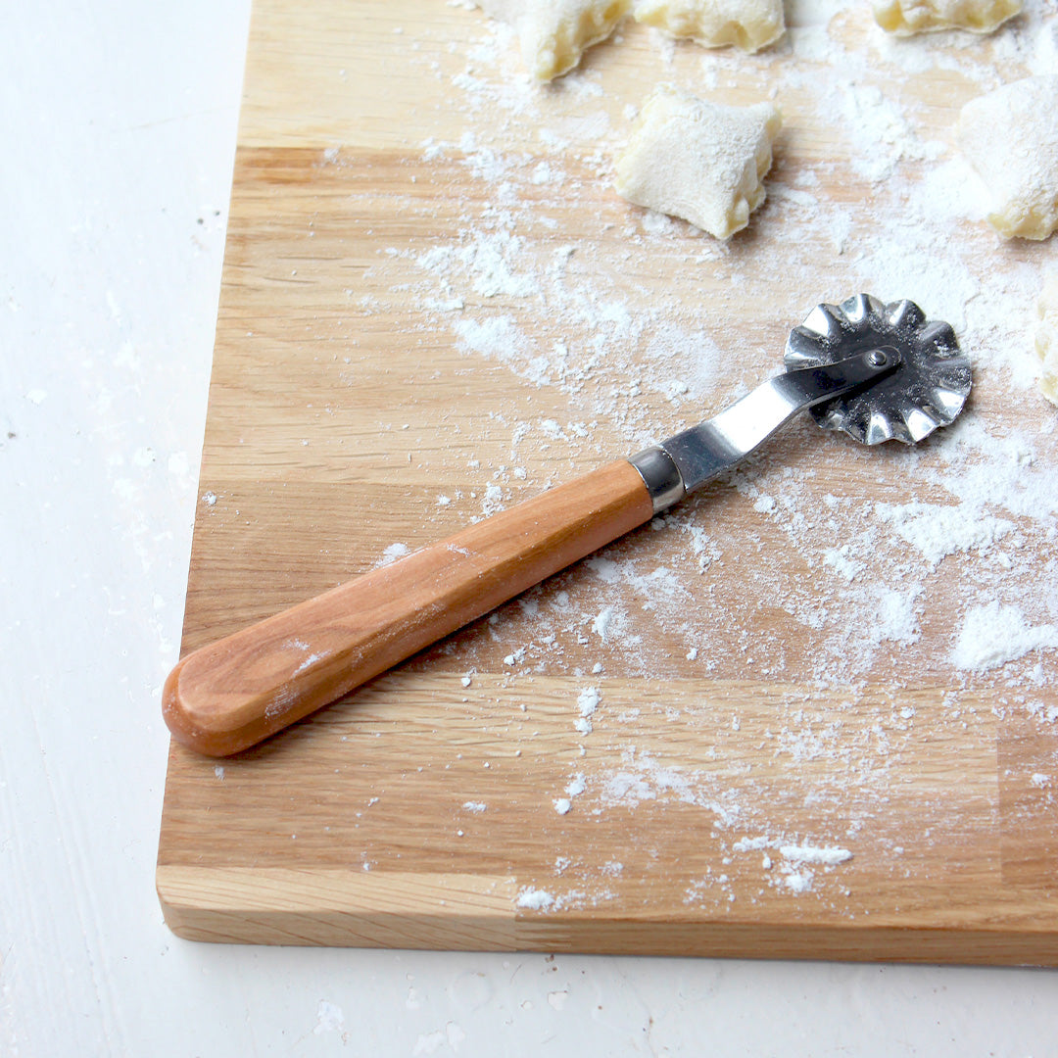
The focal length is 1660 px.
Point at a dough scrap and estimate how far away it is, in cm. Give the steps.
Position in the image: (698, 159)
Endpoints: (618, 159), (770, 163)
Size in the image = √((770 - 618)² + (163 - 159)²) = 152 px
True size ≈ 3.4 cm
Depth = focal length · true size / size in the image = 1660 · 3.4 / 152 = 37.1 cm
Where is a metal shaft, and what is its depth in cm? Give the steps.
Position in the image: (750, 424)
Endpoints: (645, 481), (891, 348)
Size in the image = √((891 - 645)² + (481 - 348)²) = 280 px
True size ≈ 5.9 cm
Depth = focal length · true size / size in the image = 1660 · 5.9 / 280 = 35.0 cm
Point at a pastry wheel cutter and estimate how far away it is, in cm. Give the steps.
Position in the image: (562, 529)
Endpoints: (168, 719), (949, 332)
Size in the image = √((949 - 168)² + (719 - 332)²) = 872 px
True size ≈ 17.6 cm
Depth = focal length · true size / size in the image = 1660 · 17.6 / 872 = 33.5 cm
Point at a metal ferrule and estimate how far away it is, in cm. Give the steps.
Position in the image: (659, 477)
Endpoints: (646, 449), (673, 504)
Size in the image = √((673 - 646)² + (504 - 449)²) = 61 px
True size ≈ 1.3 cm
Depth = focal length · true size / size in the image = 1660 · 1.3 / 61 = 35.4 cm
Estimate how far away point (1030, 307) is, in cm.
36.8
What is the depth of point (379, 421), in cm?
35.4
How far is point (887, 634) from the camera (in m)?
0.34
